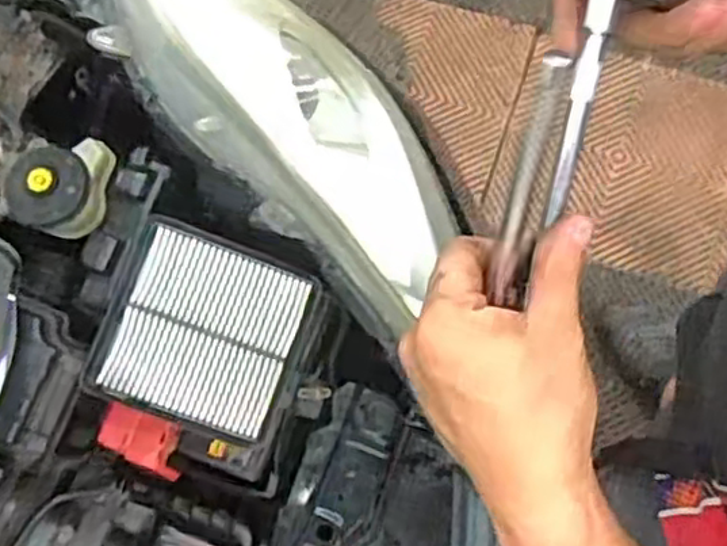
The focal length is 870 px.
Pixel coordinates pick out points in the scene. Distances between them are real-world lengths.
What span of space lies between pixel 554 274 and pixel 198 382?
1.367ft

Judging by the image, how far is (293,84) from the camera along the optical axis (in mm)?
851

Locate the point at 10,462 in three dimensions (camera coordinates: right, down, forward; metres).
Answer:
(-0.314, 0.168, 0.763)

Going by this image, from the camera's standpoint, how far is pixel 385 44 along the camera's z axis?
1.678 m

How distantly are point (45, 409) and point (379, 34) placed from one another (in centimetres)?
112.9

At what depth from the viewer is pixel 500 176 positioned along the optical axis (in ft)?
5.172

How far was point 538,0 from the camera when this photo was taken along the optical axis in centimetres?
171.7

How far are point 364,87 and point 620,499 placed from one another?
47.2 cm

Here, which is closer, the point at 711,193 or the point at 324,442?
the point at 324,442

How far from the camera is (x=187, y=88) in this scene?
28.83 inches

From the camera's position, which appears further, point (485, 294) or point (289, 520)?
point (289, 520)

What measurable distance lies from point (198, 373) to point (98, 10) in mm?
330

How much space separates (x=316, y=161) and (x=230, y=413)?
0.288m

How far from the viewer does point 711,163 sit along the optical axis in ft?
5.198

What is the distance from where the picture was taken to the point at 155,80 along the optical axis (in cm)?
72.7

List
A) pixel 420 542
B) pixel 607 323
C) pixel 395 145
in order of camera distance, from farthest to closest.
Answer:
pixel 607 323, pixel 395 145, pixel 420 542

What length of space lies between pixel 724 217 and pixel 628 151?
0.204m

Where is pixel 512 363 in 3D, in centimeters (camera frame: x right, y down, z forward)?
(6.6, 4.0, 38.4)

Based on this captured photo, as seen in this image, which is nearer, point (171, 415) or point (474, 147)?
point (171, 415)

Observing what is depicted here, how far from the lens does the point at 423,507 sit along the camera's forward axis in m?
0.815

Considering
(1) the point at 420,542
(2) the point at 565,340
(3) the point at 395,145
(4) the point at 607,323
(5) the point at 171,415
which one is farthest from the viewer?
(4) the point at 607,323

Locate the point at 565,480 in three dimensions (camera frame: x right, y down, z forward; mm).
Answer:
(88, 90, 382)

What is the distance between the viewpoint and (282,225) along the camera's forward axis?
2.460 ft
